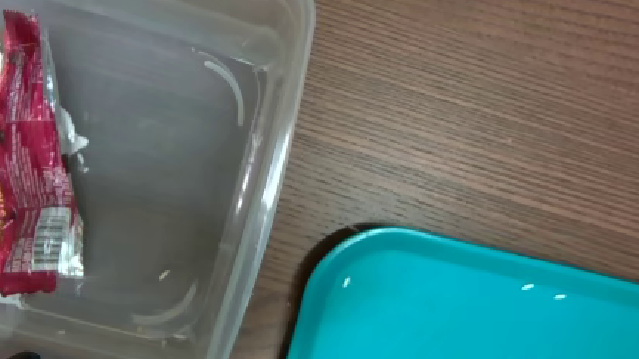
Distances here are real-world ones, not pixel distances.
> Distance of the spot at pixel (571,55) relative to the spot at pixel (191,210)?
approx. 23.3 centimeters
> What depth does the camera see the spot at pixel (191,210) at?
approx. 25.9 centimeters
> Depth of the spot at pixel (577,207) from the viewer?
approx. 28.9 centimeters
